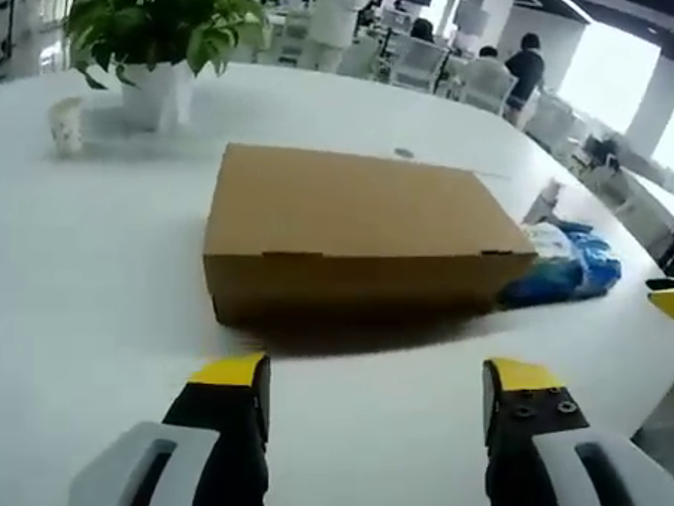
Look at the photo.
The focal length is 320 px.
The spot at pixel (x=307, y=115) lies at roughly 25 inches from the camera.
Measured from the camera, the spot at pixel (x=401, y=457) is 8 inches away.
The additional distance from the camera to the spot at pixel (x=588, y=194), beyond the spot at pixel (x=440, y=436), is 20 inches.
Between the spot at pixel (x=598, y=421) and the spot at pixel (x=628, y=206), the nearer to the camera turns out to be the spot at pixel (x=598, y=421).
The z-distance from the camera to the spot at pixel (x=295, y=215) is 9 inches.
The distance from the spot at pixel (x=307, y=115) to the spot at pixel (x=628, y=206) is 94 inches.
The spot at pixel (x=598, y=421) and the spot at pixel (x=295, y=215) sit about 15 inches from each other.
